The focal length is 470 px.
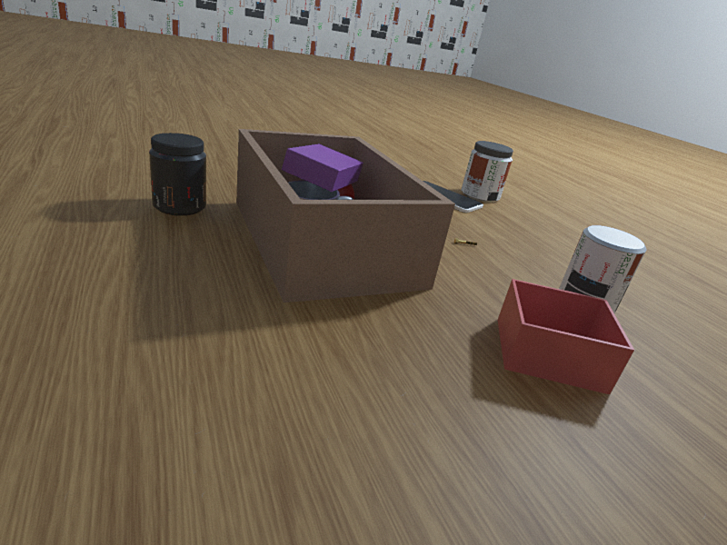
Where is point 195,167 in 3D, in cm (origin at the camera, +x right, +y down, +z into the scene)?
(-23.8, -14.9, 66.2)

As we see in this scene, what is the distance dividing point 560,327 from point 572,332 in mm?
17

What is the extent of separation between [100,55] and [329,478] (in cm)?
210.2

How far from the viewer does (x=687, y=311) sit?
679 millimetres

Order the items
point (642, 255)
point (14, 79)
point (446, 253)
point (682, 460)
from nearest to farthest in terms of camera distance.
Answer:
point (682, 460), point (642, 255), point (446, 253), point (14, 79)

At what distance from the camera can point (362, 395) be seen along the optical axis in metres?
0.420

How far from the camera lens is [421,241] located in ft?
1.854

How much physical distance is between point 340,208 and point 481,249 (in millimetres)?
339

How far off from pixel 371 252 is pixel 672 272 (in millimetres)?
586

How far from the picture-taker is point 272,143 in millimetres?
726

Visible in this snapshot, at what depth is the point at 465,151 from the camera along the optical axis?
139.5cm

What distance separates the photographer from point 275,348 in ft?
1.503

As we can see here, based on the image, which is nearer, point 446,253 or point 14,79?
point 446,253

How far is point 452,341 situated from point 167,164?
44.9cm

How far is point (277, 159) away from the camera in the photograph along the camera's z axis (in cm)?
74.2

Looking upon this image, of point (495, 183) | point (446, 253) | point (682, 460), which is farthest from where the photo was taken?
point (495, 183)

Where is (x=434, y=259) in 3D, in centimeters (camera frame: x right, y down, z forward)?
(9.0, -1.7, 58.9)

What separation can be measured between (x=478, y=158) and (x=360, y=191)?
1.030 ft

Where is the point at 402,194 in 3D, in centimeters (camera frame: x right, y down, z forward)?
(5.4, -10.8, 64.8)

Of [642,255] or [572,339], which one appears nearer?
[572,339]

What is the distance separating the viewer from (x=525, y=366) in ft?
1.579

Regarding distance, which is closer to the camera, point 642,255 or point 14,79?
point 642,255

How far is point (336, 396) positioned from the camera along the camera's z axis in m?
0.414
